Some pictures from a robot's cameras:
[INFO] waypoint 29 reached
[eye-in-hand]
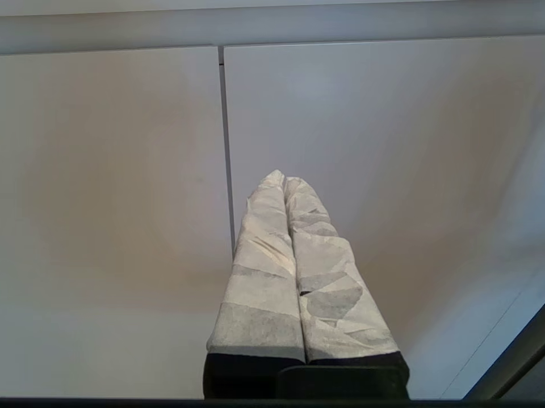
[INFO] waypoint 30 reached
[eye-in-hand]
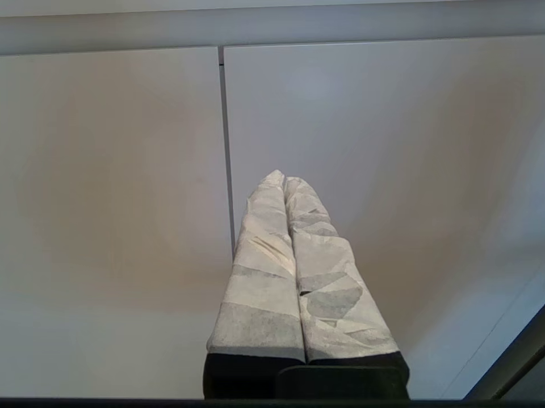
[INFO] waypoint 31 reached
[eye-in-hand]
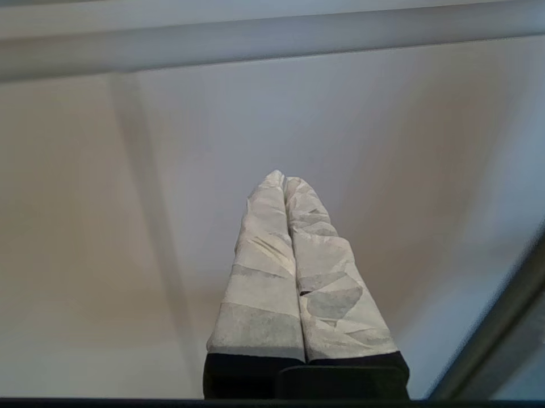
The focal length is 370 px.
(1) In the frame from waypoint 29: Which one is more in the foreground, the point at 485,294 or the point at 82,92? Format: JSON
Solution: {"value": "point at 82,92"}
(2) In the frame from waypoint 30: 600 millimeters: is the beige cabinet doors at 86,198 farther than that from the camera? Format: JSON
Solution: {"value": false}
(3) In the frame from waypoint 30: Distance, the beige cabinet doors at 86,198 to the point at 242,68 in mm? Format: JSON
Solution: {"value_mm": 203}
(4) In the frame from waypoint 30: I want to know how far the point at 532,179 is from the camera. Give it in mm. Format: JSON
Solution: {"value_mm": 464}
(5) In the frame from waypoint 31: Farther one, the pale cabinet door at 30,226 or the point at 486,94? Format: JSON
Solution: {"value": "point at 486,94"}
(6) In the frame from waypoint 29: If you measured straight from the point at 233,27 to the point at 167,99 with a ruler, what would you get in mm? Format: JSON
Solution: {"value_mm": 82}
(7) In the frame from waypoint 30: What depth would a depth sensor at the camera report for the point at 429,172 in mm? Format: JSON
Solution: {"value_mm": 424}
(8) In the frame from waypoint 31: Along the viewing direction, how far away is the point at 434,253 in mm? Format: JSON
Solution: {"value_mm": 514}
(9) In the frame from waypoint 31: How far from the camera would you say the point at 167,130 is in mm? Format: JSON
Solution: {"value_mm": 295}
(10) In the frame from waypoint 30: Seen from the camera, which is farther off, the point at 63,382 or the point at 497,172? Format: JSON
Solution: {"value": "point at 63,382"}
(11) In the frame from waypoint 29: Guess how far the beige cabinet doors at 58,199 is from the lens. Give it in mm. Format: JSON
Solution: {"value_mm": 360}
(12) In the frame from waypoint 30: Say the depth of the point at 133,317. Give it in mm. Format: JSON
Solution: {"value_mm": 490}
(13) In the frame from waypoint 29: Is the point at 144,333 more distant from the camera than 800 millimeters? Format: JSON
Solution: {"value": false}
